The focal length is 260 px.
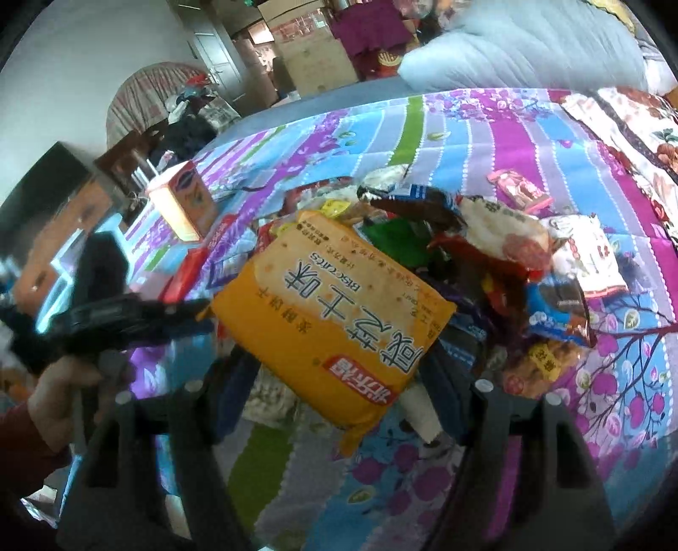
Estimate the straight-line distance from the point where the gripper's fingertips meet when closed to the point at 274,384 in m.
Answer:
0.09

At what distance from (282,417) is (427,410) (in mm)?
109

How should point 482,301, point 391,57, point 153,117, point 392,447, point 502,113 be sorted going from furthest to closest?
point 153,117 → point 391,57 → point 502,113 → point 482,301 → point 392,447

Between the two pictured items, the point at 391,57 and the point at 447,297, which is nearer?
the point at 447,297

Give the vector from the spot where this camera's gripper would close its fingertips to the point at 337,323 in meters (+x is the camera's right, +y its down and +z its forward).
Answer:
(0.000, -0.018, -0.038)

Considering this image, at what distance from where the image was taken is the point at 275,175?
0.51m

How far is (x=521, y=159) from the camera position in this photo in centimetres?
29.3

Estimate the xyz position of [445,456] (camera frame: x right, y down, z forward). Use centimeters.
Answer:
(7.2, 12.0, 12.5)

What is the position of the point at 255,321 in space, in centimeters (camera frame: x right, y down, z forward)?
(-2.8, 1.8, 9.0)

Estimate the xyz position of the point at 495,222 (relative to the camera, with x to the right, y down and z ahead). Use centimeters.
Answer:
(11.8, -3.5, 16.4)

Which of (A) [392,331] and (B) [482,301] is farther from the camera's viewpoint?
(B) [482,301]

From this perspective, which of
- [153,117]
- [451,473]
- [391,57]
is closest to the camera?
[451,473]

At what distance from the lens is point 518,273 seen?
13.6 cm

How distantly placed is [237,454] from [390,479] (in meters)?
0.13

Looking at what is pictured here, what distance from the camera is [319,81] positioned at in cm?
136.1

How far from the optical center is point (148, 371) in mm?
259

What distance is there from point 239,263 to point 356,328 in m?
0.28

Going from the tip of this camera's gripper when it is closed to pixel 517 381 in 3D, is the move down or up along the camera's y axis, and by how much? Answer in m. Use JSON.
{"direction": "down", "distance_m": 0.040}

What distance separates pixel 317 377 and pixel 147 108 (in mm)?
2513

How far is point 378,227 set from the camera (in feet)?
0.65

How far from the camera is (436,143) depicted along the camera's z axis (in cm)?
40.0

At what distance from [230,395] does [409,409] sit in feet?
0.40

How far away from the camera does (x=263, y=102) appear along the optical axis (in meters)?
2.71

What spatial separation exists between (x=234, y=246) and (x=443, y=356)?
0.35 meters

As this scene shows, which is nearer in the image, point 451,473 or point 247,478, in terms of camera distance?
point 451,473

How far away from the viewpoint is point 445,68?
537 mm

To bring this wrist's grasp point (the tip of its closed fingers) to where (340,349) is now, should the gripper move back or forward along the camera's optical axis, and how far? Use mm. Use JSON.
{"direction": "back", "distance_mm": 43}
